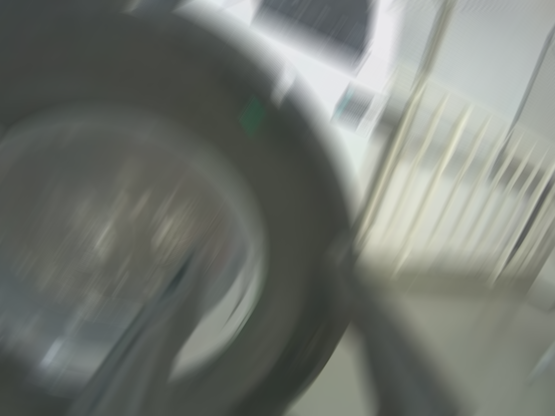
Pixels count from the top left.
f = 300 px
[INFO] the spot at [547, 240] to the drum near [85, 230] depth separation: 2308 millimetres
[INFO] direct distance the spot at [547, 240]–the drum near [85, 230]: 3542 millimetres
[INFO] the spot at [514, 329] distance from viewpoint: 1726 millimetres
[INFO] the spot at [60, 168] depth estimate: 324 millimetres
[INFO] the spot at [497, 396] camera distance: 1066 millimetres
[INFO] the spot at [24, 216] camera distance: 328 millimetres
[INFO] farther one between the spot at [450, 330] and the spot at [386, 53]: The spot at [450, 330]
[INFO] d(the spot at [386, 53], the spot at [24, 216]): 499 millimetres
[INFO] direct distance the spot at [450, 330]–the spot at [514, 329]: 581 millimetres
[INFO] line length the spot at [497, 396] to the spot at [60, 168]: 1497 millimetres
